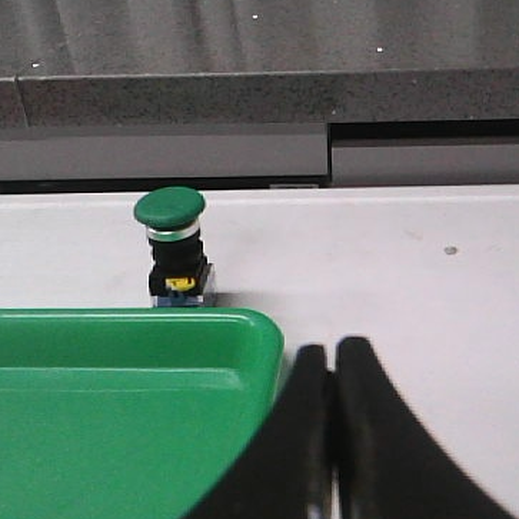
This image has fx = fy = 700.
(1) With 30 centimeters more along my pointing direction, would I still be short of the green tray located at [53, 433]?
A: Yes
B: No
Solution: B
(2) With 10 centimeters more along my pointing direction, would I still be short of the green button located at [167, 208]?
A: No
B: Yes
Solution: B
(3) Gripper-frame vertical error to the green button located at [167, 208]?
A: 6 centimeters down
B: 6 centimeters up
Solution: A
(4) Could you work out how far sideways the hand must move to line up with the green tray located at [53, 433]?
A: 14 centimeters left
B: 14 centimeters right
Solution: A
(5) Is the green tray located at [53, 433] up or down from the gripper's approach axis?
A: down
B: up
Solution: A
